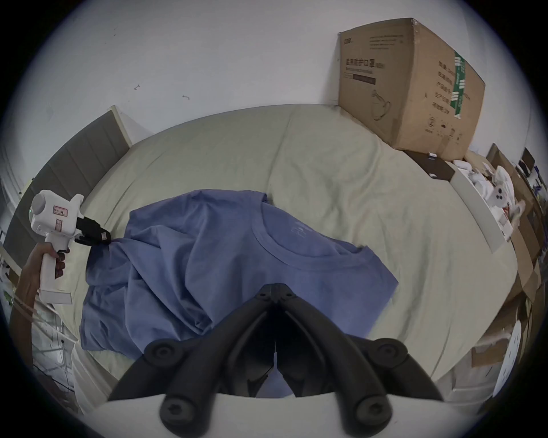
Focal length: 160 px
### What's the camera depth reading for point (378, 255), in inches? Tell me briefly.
I'd estimate 8.2 inches.

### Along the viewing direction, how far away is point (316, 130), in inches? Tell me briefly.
Point (316, 130) sits about 19.6 inches away.

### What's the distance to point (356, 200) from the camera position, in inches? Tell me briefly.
Around 11.0 inches.

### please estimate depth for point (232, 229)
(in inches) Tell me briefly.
The camera is 9.6 inches from point (232, 229).

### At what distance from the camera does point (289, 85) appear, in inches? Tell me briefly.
Estimated at 28.5 inches.

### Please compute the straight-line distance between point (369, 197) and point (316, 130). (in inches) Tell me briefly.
About 13.6 inches.

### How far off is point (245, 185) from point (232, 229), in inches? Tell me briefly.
Straight line: 4.7 inches.

